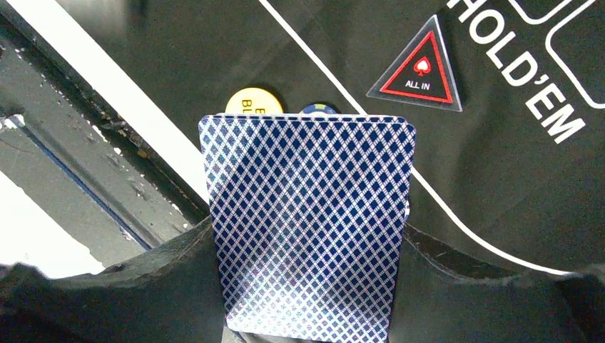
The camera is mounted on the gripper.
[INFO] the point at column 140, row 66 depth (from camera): 27 cm
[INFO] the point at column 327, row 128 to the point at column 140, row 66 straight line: 24 cm
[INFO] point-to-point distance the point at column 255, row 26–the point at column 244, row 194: 19 cm
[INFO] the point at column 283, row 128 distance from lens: 9 cm
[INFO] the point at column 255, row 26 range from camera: 24 cm
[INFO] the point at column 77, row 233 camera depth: 32 cm
